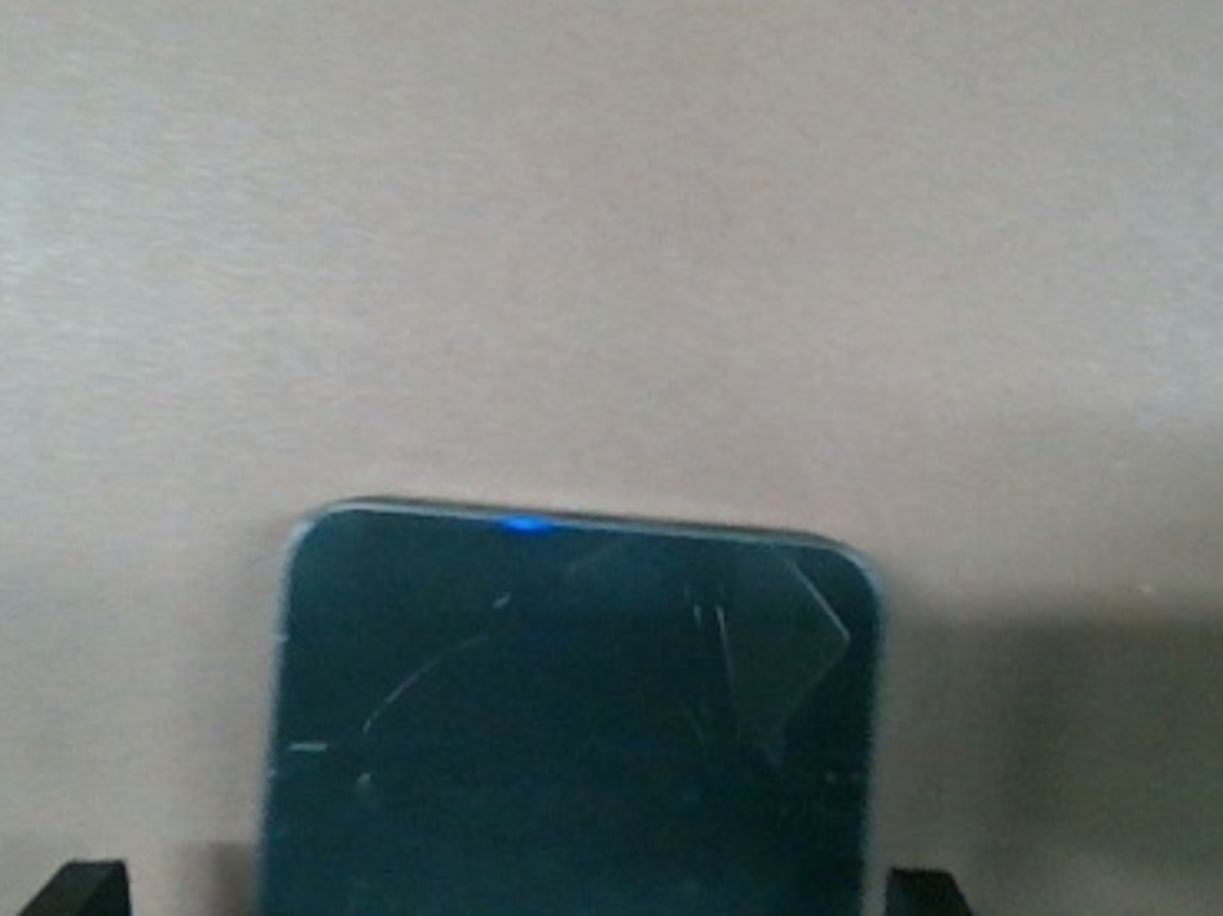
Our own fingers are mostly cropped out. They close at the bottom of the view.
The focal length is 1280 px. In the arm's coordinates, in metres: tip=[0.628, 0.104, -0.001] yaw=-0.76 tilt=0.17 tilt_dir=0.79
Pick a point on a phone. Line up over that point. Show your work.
Phone: at (556, 844)
Spot straight below the gripper: (519, 900)
Gap right in the image ≈ 0.005 m
Gap up in the image ≈ 0.008 m
Image right, in the arm's axes = (cos(yaw), sin(yaw)) = (cos(-0.76), sin(-0.76)) = (0.725, -0.689)
Image up, in the arm's axes = (-sin(yaw), cos(yaw)) = (0.689, 0.725)
Move = gap right * image right + gap up * image up = 0.005 * (0.725, -0.689) + 0.008 * (0.689, 0.725) = (0.009, 0.002) m
New position = tip + move = (0.628, 0.104) + (0.009, 0.002) = (0.637, 0.106) m
Length of the move = sqrt(0.009^2 + 0.002^2) = 0.009 m
Already lined up (within 0.02 m)? 0.009 < 0.02, so yes
